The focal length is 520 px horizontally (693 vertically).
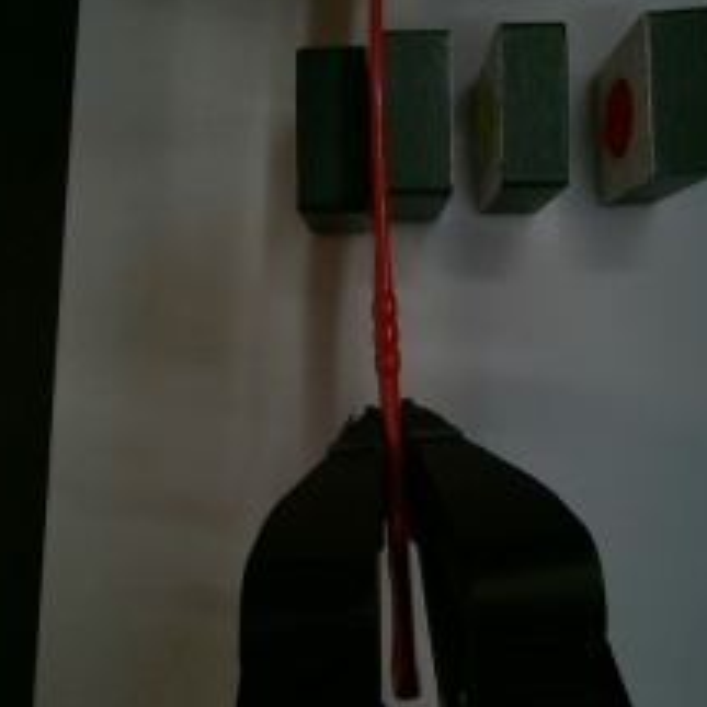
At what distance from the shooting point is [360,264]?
18.9 centimetres

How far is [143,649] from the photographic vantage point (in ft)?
0.652

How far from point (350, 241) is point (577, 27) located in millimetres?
101

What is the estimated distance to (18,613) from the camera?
0.202 metres

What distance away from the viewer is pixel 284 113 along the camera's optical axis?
0.188m

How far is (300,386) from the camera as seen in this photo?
0.628ft

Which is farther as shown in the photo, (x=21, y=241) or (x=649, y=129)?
(x=21, y=241)

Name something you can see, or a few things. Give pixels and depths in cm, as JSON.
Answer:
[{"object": "sushi", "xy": [337, 129], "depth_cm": 15.0}]

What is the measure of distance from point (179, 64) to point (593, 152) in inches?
6.07

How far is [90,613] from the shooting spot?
0.654ft

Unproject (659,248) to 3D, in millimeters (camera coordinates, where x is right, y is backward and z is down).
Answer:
(113, -182, -29)

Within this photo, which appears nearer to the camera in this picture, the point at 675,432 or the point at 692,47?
the point at 692,47

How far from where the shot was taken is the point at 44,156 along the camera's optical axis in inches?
7.67

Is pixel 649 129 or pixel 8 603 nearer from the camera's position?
pixel 649 129

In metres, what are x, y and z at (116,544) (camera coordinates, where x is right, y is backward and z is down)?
(-0.089, -0.198, 0.054)

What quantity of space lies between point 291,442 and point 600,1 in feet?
0.544

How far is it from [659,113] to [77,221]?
0.657 ft

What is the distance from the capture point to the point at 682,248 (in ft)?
0.596
